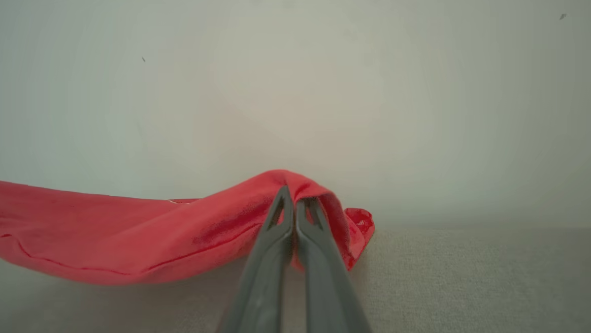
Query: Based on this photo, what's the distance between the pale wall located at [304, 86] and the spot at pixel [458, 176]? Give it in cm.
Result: 27.9 centimeters
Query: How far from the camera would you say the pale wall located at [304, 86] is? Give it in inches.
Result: 15.4 inches
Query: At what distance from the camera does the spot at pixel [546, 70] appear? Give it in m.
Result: 0.294 meters
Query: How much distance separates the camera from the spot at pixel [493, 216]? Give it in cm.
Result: 38.8 centimeters
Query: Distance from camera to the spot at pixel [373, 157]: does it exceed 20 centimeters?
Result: Yes
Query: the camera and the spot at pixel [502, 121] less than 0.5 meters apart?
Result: Yes
